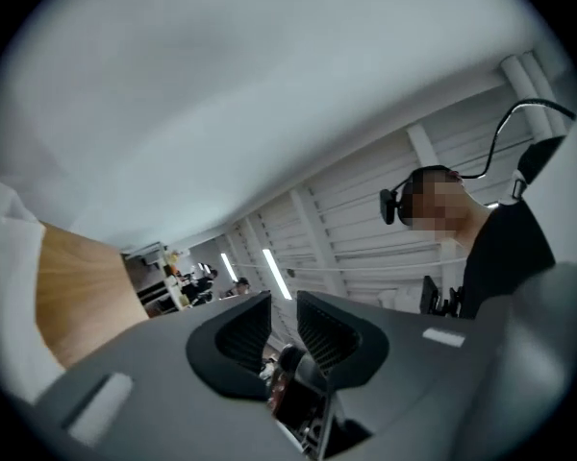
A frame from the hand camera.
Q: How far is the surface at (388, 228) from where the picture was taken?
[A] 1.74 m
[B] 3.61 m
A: A
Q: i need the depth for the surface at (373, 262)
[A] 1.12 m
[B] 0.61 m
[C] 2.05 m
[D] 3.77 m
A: C
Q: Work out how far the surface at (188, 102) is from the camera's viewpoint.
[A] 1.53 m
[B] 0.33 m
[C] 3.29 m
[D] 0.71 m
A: B
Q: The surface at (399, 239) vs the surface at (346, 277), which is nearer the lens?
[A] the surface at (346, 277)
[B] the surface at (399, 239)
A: B
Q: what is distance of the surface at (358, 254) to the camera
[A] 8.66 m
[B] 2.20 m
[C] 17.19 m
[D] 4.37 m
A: B
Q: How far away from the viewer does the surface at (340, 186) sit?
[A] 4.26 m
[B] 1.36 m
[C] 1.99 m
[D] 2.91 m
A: C
